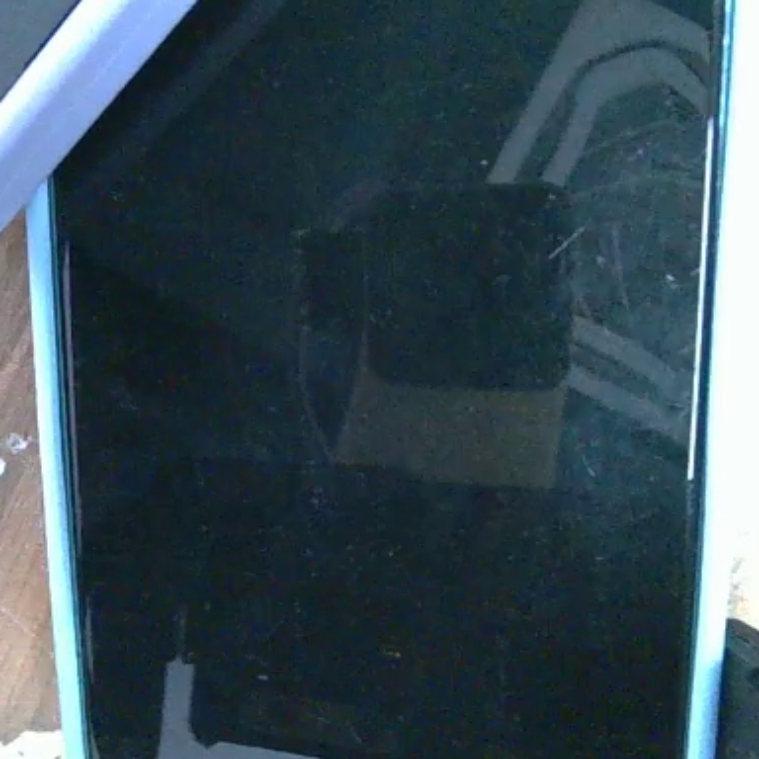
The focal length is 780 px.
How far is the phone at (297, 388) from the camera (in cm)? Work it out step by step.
Physical span ≈ 7.6 cm
Edges: (39, 387), (703, 392)
Span in the image = √((703 − 39)² + (392 − 387)²) = 664 px
Distance = focal length × physical span ÷ span in the image = 780 × 7.6 ÷ 664 = 8.9 cm
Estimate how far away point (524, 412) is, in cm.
8.6
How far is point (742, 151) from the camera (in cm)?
7.9
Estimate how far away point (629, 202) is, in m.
0.08
